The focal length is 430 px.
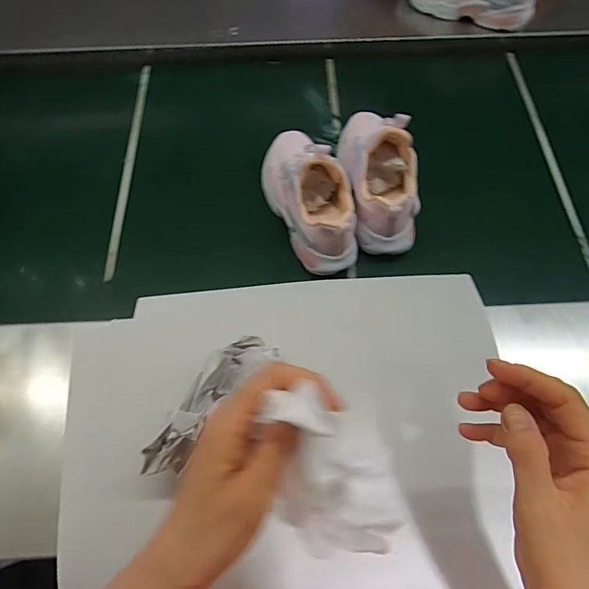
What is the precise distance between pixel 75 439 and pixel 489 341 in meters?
0.39

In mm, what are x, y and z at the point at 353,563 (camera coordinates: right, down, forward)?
(47, 213, 344)

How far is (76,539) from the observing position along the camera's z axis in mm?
352

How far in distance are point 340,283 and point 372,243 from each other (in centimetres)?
13.6

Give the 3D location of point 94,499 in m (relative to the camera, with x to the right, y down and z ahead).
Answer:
(-0.170, 0.174, 0.368)

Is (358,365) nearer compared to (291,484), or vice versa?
(291,484)

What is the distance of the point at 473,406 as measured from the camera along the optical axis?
0.27 m

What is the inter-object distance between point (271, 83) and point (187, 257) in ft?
1.03

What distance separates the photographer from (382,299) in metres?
0.42

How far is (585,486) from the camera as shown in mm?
225

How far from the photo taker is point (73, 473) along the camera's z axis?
366 millimetres

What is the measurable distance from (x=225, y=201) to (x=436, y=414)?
1.459ft

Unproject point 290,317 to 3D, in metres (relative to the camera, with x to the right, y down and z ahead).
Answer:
(-0.004, 0.023, 0.433)

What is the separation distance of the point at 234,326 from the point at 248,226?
27.8cm

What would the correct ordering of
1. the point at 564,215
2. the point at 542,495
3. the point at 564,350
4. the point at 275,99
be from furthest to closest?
the point at 275,99 → the point at 564,215 → the point at 564,350 → the point at 542,495

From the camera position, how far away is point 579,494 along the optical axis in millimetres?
225

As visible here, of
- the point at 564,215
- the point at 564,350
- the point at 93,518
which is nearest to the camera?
the point at 93,518

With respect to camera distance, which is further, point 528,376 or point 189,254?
point 189,254

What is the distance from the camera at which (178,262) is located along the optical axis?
0.66 m

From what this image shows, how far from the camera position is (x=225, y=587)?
322 millimetres

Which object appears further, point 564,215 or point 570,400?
point 564,215

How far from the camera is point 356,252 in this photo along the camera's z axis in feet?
1.80

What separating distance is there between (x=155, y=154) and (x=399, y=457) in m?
0.54
